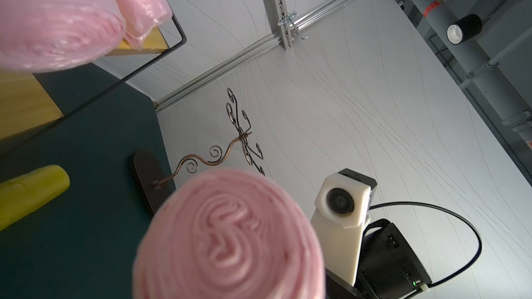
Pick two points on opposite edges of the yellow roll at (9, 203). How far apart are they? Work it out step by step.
Actual span ≈ 5.5 cm
Endpoints: (3, 182), (15, 221)
Apparent span = √((15 − 3)² + (221 − 182)²) = 41 px
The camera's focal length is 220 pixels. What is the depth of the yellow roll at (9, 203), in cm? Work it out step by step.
Depth = focal length × actual span / apparent span = 220 × 5.5 / 41 = 29.5 cm
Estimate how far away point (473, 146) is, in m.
0.604
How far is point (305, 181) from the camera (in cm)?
72.2
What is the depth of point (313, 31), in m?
0.823
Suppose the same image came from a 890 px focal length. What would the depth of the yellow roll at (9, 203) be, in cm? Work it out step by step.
Depth = focal length × actual span / apparent span = 890 × 5.5 / 41 = 119.4 cm
